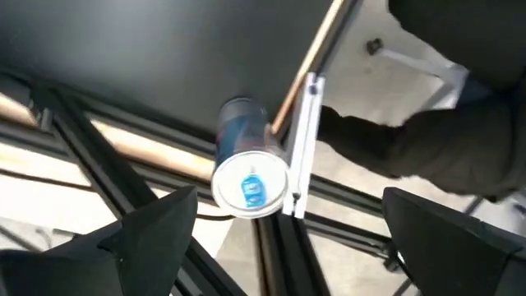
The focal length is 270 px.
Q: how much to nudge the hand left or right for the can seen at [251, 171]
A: For the can seen at [251, 171]: 2.0 centimeters left.
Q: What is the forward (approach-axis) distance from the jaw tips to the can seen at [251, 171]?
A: 6.1 centimeters or so.
